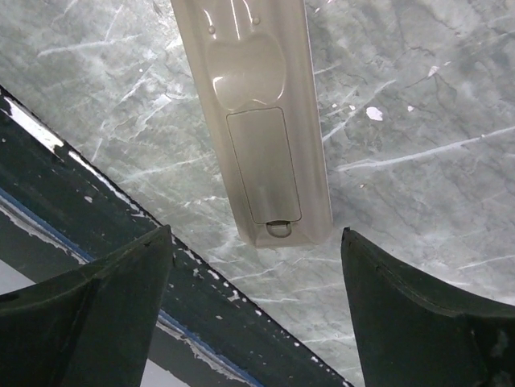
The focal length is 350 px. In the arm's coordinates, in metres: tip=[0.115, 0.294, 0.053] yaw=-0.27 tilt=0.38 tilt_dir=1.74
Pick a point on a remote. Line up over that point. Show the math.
Remote: pixel (260, 121)
Going straight down, the gripper lands at: (263, 210)
Error right in the picture ~ 0.000 m
Error up in the picture ~ 0.045 m
Picture right, in the arm's axes = (cos(yaw), sin(yaw)) = (cos(-0.27), sin(-0.27)) = (0.964, -0.267)
Picture up, in the arm's axes = (-sin(yaw), cos(yaw)) = (0.267, 0.964)
Move = error right * picture right + error up * picture up = 0.000 * (0.964, -0.267) + 0.045 * (0.267, 0.964) = (0.012, 0.043) m
Goal = tip + move = (0.115, 0.294) + (0.012, 0.043) = (0.127, 0.337) m
Distance to move = sqrt(0.012**2 + 0.043**2) = 0.045 m
Lined up already (within 0.02 m)? 0.045 >= 0.02, so no
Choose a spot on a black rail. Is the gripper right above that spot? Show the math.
Black rail: pixel (42, 185)
Going straight down, the gripper lands at: (263, 210)
Error right in the picture ~ -0.138 m
Error up in the picture ~ -0.009 m, after correcting for the viewing angle (in raw pixels, the point is above the landing spot)
Picture right, in the arm's axes = (cos(yaw), sin(yaw)) = (cos(-0.27), sin(-0.27)) = (0.964, -0.267)
Picture up, in the arm's axes = (-sin(yaw), cos(yaw)) = (0.267, 0.964)
Move = error right * picture right + error up * picture up = -0.138 * (0.964, -0.267) + (-0.009) * (0.267, 0.964) = (-0.135, 0.028) m
Goal = tip + move = (0.115, 0.294) + (-0.135, 0.028) = (-0.020, 0.322) m
Distance to move = sqrt((-0.135)**2 + 0.028**2) = 0.138 m
Lined up (within 0.02 m)? 0.138 >= 0.02, so no
